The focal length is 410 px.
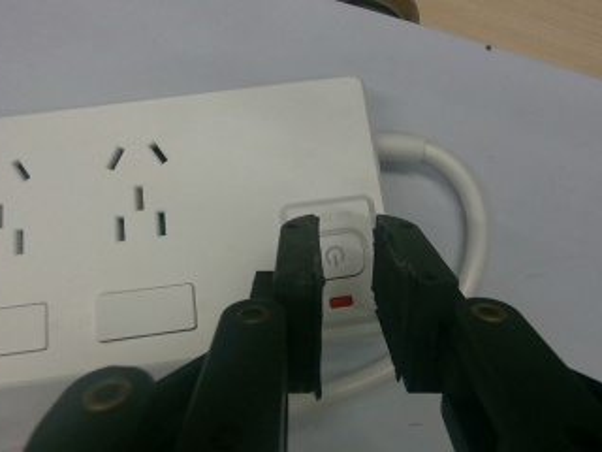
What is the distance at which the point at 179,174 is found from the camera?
0.13m

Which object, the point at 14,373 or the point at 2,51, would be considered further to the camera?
the point at 2,51

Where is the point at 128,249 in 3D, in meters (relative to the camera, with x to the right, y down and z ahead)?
(-0.053, 0.007, 0.127)

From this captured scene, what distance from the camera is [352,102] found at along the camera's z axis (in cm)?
13.5

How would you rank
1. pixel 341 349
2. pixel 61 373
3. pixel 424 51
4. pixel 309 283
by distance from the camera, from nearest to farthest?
pixel 309 283, pixel 61 373, pixel 341 349, pixel 424 51

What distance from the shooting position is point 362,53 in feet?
0.54

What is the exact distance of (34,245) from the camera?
0.13 meters

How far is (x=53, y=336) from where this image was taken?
12.2cm

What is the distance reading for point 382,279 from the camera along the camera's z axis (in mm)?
89

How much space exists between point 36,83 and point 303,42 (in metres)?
0.11

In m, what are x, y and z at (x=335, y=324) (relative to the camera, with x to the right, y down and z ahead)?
(0.010, 0.029, 0.120)

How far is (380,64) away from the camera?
16.4 cm

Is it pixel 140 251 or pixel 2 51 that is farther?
pixel 2 51

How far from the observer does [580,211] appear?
5.93 inches

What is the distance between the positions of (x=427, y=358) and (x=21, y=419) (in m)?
0.14

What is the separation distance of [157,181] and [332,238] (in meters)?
0.06

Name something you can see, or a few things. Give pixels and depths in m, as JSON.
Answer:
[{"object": "power button", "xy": [337, 257], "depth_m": 0.123}, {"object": "strip", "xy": [145, 234], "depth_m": 0.127}, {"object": "small red light", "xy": [341, 304], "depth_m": 0.120}]
